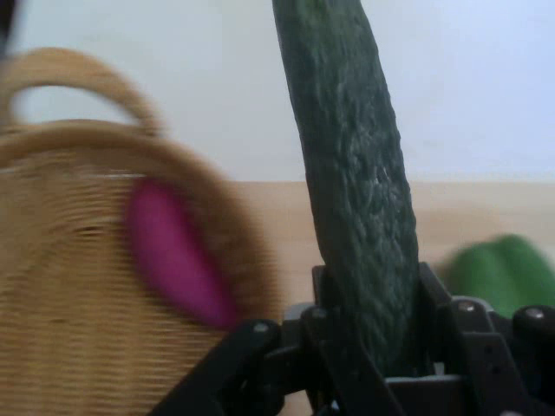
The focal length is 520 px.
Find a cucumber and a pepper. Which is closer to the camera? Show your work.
Cucumber: pixel (355, 198), depth ≈ 14.5 cm
Pepper: pixel (503, 274), depth ≈ 29.8 cm
Depths: 14.5 < 29.8
Closer to the camera: cucumber
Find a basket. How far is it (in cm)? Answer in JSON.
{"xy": [79, 303], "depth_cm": 33.6}
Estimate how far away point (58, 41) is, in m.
0.447
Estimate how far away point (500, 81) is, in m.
0.403
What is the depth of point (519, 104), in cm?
39.6
